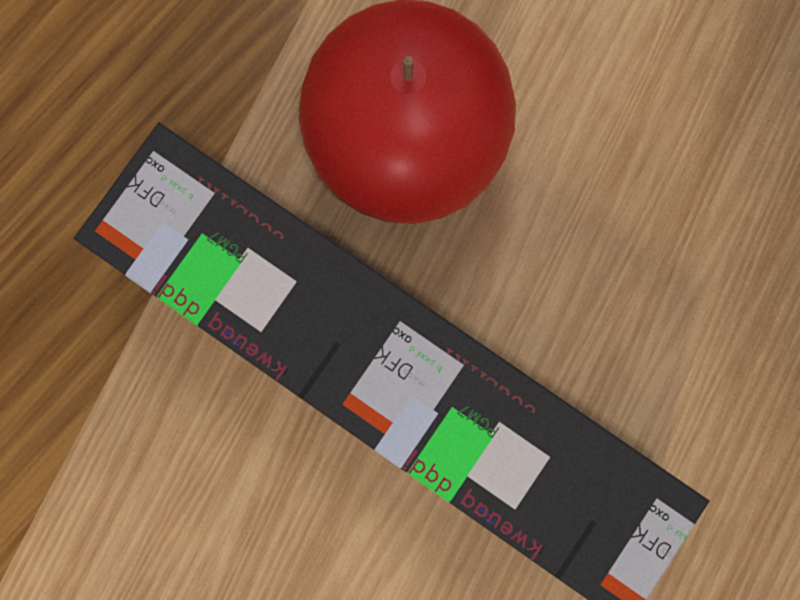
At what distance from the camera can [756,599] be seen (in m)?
0.24

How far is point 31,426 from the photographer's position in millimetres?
244

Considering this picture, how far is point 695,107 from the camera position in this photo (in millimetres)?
252

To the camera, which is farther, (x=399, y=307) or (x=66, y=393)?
(x=66, y=393)

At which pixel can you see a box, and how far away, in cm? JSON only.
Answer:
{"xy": [392, 371], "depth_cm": 20.7}

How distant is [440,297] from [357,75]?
0.09 m

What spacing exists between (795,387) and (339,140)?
7.16 inches

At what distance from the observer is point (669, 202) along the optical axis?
9.82 inches

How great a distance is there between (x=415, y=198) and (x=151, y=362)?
115 millimetres

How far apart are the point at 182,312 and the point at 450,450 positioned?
9.1 centimetres

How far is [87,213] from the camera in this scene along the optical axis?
25.0cm

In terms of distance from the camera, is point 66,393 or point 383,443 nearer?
point 383,443

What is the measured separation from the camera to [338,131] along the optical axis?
0.20 metres

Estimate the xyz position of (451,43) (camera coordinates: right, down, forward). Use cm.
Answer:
(1.4, -7.2, 19.2)

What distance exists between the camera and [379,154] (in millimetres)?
193

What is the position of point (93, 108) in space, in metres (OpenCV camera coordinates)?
(-0.113, -0.070, 0.253)

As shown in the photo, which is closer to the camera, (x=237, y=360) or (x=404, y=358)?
(x=404, y=358)

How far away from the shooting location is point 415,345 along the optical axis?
207 mm
